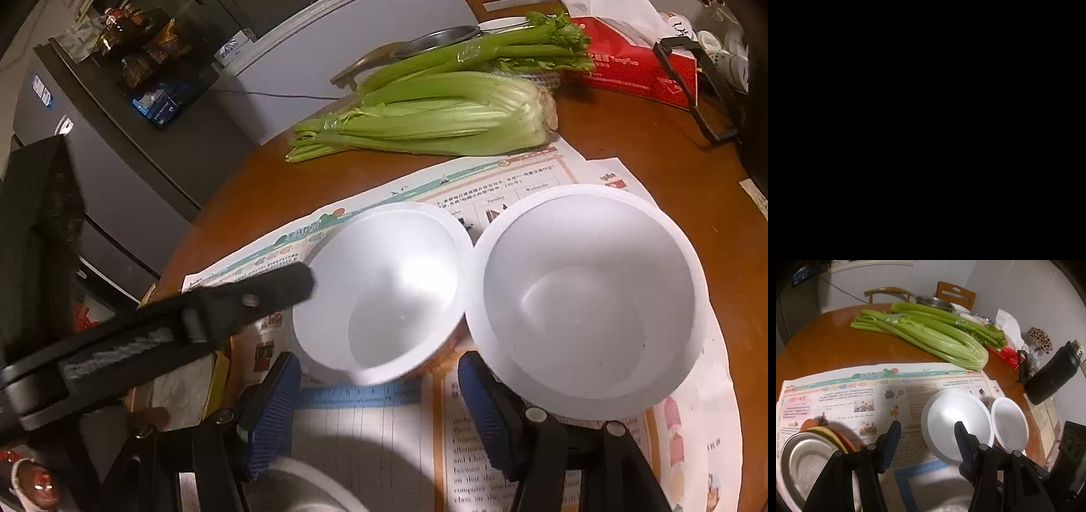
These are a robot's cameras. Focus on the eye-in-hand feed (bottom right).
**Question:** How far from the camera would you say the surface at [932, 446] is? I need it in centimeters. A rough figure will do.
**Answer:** ~12 cm

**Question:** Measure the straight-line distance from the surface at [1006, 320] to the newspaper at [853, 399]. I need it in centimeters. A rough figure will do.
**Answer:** ~50 cm

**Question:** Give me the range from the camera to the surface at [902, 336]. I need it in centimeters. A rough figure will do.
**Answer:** ~27 cm

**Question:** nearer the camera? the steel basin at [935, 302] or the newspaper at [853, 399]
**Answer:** the newspaper

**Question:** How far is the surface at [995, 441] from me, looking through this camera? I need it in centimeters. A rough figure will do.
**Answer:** ~16 cm

